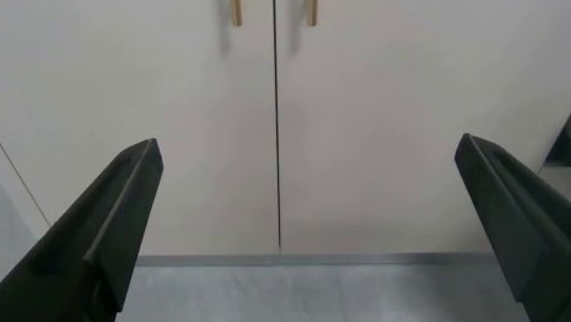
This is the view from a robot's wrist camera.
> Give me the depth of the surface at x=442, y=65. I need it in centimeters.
49.9
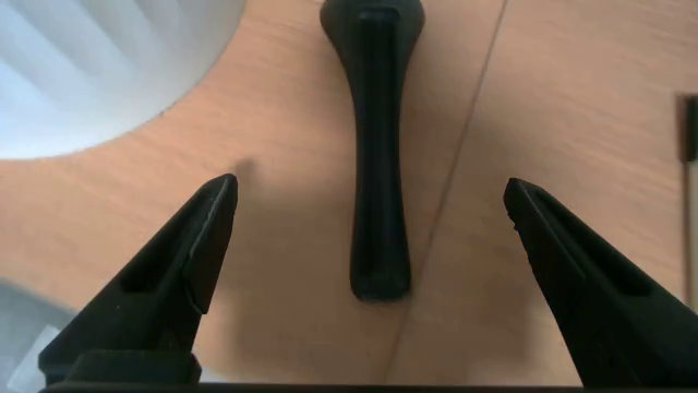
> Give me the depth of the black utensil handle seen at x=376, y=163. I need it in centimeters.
14.3
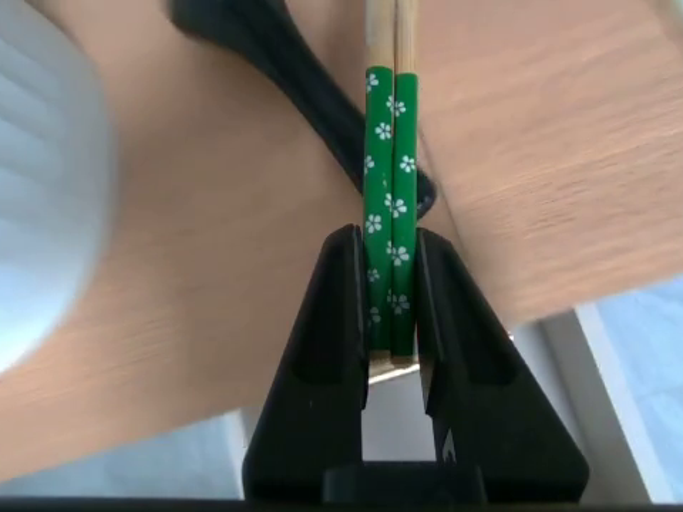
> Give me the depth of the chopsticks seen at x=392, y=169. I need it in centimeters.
14.6
